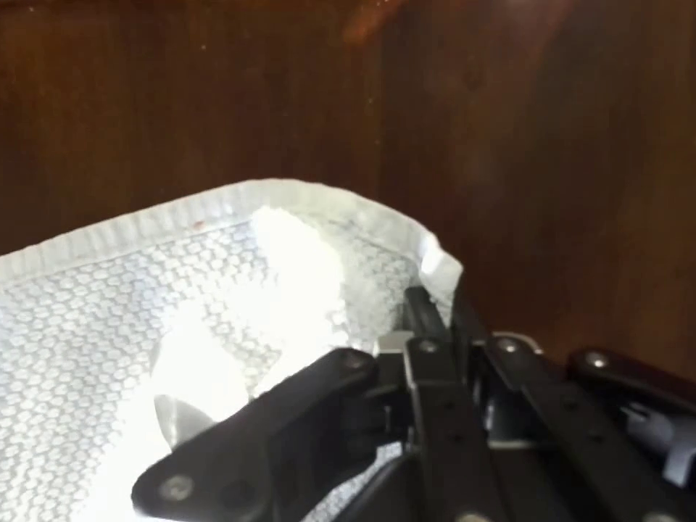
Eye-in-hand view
- Say whether the table located at 165,138 sits closer to the lens than the point at 507,354 does. Write 1 for yes and 0 for no.
- 0
- how far is it the table located at 165,138 to the towel located at 43,362
Report lengths in centimetres. A rough figure will do.
- Around 9 centimetres, point to point.
- what is distance of the spoon located at 181,420 to the camera
Report lengths in centimetres. A rough figure will do.
- Depth: 18 centimetres.
- So how far is the spoon located at 181,420 from the point at 380,483? Report lengths in centimetres. A rough figure will do.
- Best guess: 11 centimetres.
- Checking: how far is the towel located at 43,362 from my camera right now? Report lengths in centimetres. A rough figure will do.
- The camera is 18 centimetres from the towel located at 43,362.
